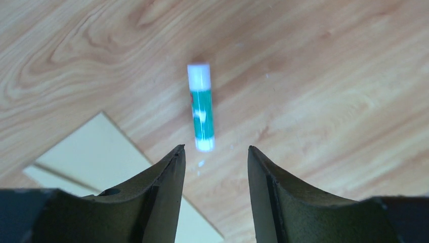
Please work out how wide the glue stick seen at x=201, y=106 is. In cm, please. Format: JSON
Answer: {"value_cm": 1.9}
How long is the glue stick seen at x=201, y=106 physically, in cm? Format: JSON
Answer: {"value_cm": 8.4}
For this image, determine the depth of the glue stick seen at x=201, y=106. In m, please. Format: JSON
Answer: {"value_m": 0.199}
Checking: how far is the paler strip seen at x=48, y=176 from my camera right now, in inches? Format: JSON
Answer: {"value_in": 9.3}
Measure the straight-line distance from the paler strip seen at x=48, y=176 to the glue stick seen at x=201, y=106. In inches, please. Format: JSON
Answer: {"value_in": 7.4}
